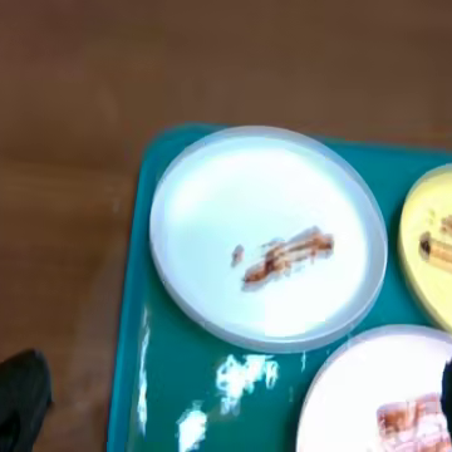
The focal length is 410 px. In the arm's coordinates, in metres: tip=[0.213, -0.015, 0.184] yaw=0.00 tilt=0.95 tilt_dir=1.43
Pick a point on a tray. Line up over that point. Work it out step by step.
Tray: at (201, 389)
Going straight down, the gripper lands at: (186, 414)
Gap right in the image ≈ 0.009 m
Gap up in the image ≈ 0.015 m
Image right, in the arm's axes = (cos(yaw), sin(yaw)) = (cos(0.00), sin(0.00)) = (1.000, 0.000)
Image up, in the arm's axes = (-sin(yaw), cos(yaw)) = (0.000, 1.000)
Move = gap right * image right + gap up * image up = 0.009 * (1.000, 0.000) + 0.015 * (0.000, 1.000) = (0.009, 0.015) m
New position = tip + move = (0.213, -0.015) + (0.009, 0.015) = (0.222, 0.000) m
Length of the move = sqrt(0.009^2 + 0.015^2) = 0.017 m
Lined up to begin with (within 0.02 m)? 0.017 < 0.02, so yes
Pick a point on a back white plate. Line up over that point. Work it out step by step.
Back white plate: at (268, 232)
Going straight down, the gripper lands at: (186, 414)
Gap right in the image ≈ 0.055 m
Gap up in the image ≈ 0.135 m
Image right, in the arm's axes = (cos(yaw), sin(yaw)) = (cos(0.00), sin(0.00)) = (1.000, 0.000)
Image up, in the arm's axes = (-sin(yaw), cos(yaw)) = (0.000, 1.000)
Move = gap right * image right + gap up * image up = 0.055 * (1.000, 0.000) + 0.135 * (0.000, 1.000) = (0.055, 0.135) m
New position = tip + move = (0.213, -0.015) + (0.055, 0.135) = (0.268, 0.120) m
Length of the move = sqrt(0.055^2 + 0.135^2) = 0.146 m
Lined up to begin with (within 0.02 m)? 0.146 >= 0.02, so no
